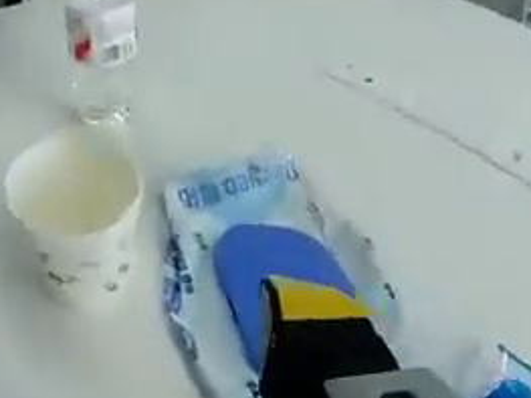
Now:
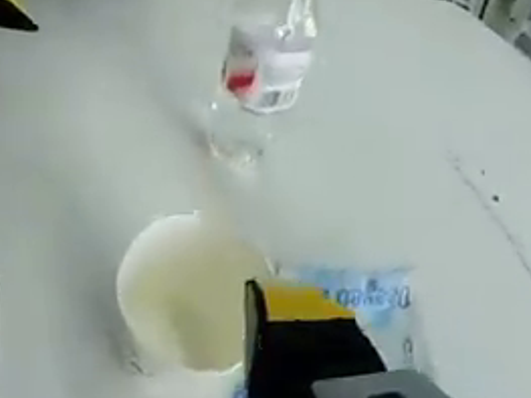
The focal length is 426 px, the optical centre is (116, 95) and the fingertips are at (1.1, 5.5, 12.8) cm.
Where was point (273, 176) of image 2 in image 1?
[144, 120]
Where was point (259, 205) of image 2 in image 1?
[136, 144]
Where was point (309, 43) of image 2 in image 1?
out of view
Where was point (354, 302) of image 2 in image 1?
[242, 187]
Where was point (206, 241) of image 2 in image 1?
[81, 167]
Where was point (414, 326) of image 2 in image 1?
[312, 192]
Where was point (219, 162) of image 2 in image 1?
[94, 126]
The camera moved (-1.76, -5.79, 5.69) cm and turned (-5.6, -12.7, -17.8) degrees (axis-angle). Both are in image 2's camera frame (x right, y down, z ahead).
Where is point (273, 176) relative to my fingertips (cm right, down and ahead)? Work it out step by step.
Same point in image 1: (144, 120)
Lens distortion: too large to triangulate
Depth ~ 31.7 cm
Right of the camera ~ 12.4 cm
Down from the camera ~ 6.4 cm
Offset = (right, down, depth) - fingertips = (12.4, 6.4, 31.7) - (1.1, 5.5, 12.8) = (11.3, 0.9, 18.9) cm
Between the fingers? no
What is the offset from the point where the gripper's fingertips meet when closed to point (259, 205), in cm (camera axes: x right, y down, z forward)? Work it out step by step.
Same point in image 1: (136, 144)
Lens distortion: too large to triangulate
Depth ~ 29.3 cm
Right of the camera ~ 10.4 cm
Down from the camera ~ 8.0 cm
Offset = (right, down, depth) - fingertips = (10.4, 8.0, 29.3) - (1.1, 5.5, 12.8) = (9.3, 2.5, 16.5) cm
Between the fingers? no
